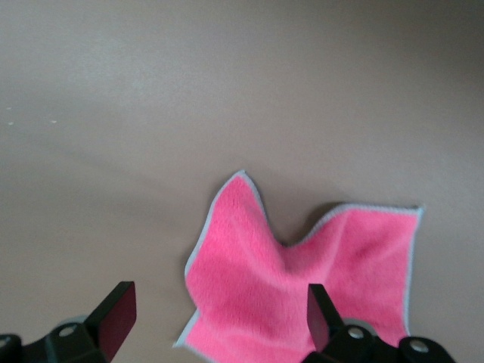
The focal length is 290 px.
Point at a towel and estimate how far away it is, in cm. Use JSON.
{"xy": [247, 280], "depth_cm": 26.7}
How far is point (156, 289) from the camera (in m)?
0.280
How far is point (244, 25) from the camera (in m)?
0.249
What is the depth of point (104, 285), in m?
0.280
